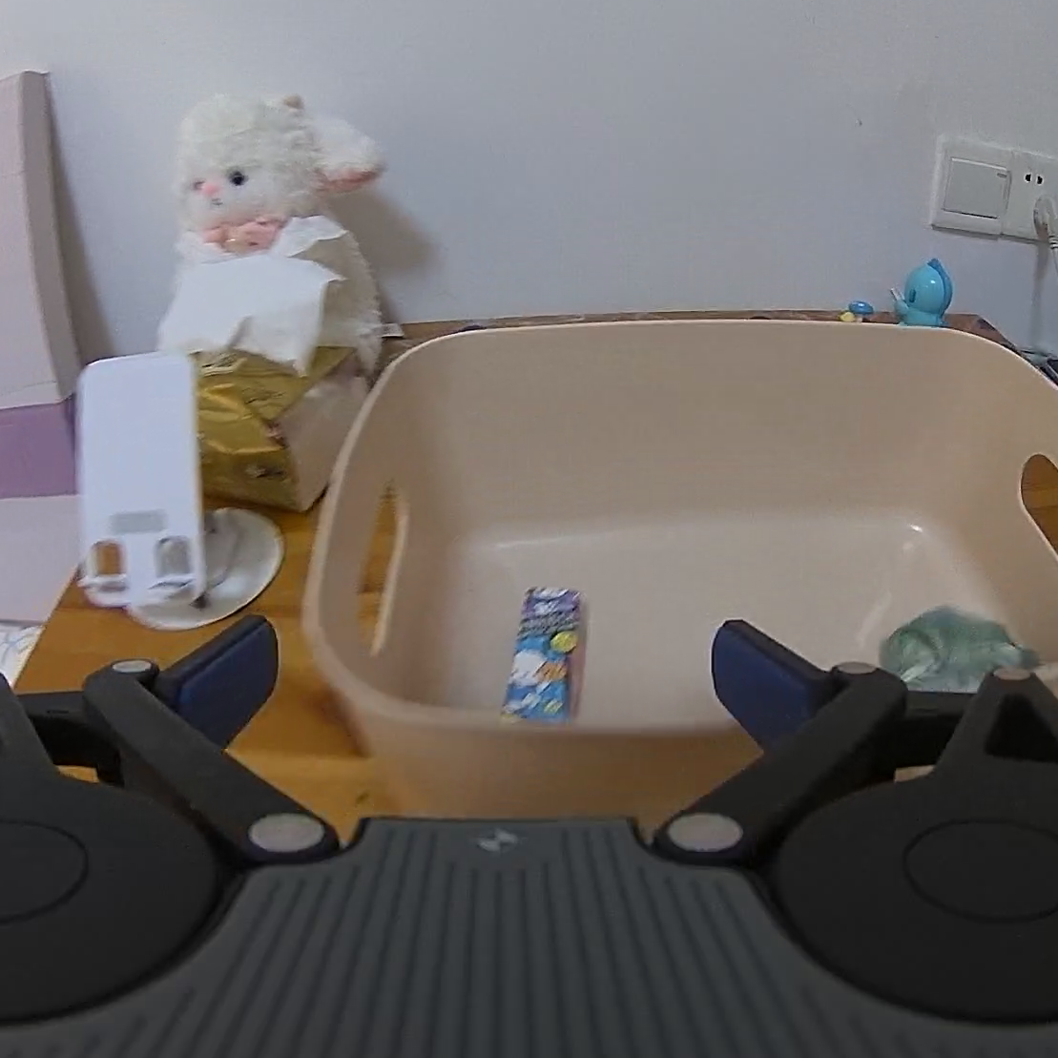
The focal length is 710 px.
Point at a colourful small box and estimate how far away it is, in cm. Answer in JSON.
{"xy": [547, 664], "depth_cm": 27.3}
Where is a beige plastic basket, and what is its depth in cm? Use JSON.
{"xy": [736, 368], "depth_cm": 31.5}
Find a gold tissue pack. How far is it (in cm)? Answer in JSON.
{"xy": [254, 425], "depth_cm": 38.2}
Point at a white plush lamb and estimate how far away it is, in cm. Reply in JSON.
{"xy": [268, 244], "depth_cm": 45.6}
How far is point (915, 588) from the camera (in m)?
0.32
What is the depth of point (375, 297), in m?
0.56
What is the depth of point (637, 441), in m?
0.34
